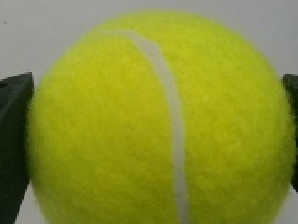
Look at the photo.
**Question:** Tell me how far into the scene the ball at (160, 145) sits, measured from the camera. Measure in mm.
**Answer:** 76 mm

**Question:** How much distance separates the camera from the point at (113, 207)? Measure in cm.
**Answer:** 7.9 cm

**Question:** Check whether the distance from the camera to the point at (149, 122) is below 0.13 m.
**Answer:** yes

